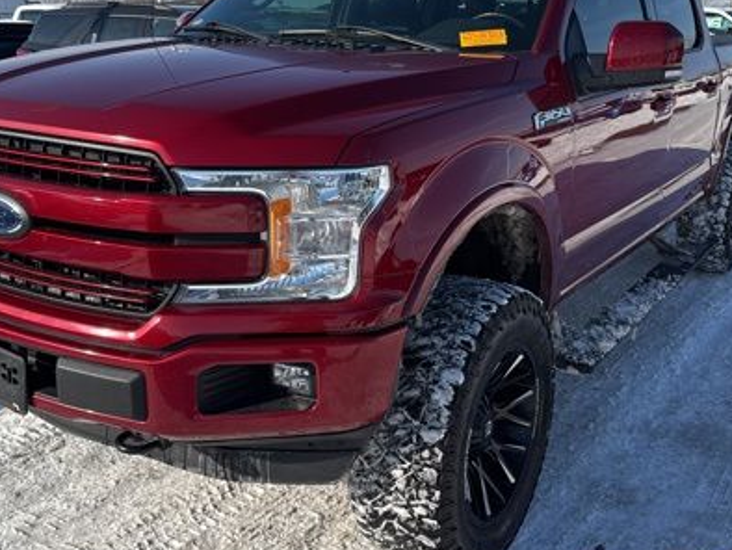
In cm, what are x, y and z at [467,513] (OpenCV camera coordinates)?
(29, 68, 255)

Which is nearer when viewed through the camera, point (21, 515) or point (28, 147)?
point (28, 147)

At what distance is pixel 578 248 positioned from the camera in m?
3.37

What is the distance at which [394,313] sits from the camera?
2227 millimetres

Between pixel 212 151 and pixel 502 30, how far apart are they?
1.42 m

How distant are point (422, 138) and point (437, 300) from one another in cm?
52

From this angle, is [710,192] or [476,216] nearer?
[476,216]

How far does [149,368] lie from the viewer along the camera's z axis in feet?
6.97

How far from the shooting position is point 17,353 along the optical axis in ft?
7.78

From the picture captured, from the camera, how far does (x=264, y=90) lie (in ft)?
7.61

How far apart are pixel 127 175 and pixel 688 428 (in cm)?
254

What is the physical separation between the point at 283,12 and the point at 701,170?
2773 millimetres

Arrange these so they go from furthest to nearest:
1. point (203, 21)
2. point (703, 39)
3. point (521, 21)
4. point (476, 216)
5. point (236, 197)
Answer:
point (703, 39) > point (203, 21) > point (521, 21) > point (476, 216) > point (236, 197)

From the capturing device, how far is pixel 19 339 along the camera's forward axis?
2.35 m

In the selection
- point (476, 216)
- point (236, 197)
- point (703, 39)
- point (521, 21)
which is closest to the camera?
point (236, 197)

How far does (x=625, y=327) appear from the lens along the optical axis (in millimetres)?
4260

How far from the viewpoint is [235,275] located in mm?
2113

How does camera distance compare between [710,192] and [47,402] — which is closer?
[47,402]

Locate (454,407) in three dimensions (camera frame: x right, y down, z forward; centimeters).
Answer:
(24, 36, 240)

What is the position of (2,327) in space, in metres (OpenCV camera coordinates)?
(-0.99, 0.14, 2.40)

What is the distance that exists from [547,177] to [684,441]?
1.30 meters

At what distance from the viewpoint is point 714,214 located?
539cm

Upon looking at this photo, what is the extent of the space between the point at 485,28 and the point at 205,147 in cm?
141
